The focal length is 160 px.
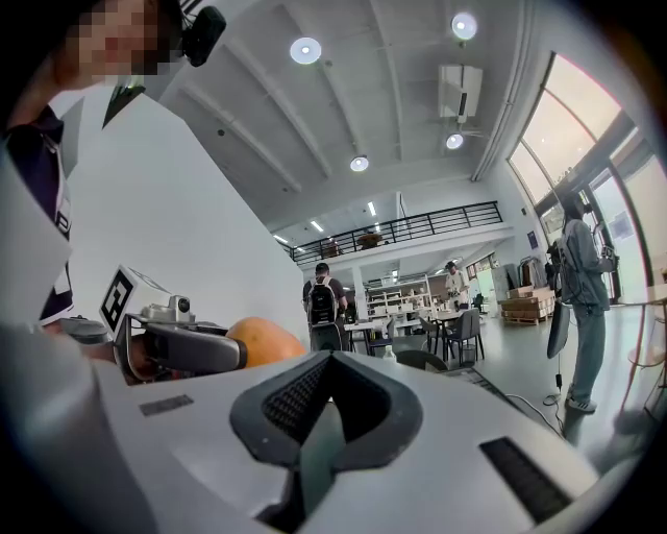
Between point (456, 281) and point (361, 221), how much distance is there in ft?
14.051

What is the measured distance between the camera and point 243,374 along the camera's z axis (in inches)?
2.38

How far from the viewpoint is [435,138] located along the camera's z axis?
313.1 cm

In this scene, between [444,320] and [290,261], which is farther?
[290,261]

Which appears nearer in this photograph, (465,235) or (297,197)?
(465,235)

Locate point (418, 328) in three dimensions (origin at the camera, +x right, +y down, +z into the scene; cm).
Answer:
(230.2, 157.4, 387.6)

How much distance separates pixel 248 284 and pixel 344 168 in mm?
4350

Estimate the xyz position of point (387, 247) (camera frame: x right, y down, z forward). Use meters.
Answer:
(1.419, -0.612, 4.079)

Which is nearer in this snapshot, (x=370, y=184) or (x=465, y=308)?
(x=465, y=308)

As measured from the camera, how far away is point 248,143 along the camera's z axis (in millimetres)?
2998

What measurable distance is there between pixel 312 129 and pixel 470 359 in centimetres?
551.0

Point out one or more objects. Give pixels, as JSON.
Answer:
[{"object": "orange fruit", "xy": [266, 340]}]

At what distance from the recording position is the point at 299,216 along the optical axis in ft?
16.614

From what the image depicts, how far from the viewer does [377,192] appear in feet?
14.360

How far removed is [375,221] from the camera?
6.050 m

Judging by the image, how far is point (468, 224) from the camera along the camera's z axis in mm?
3648

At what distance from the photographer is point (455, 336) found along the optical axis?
1.703m

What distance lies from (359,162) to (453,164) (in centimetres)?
324.0
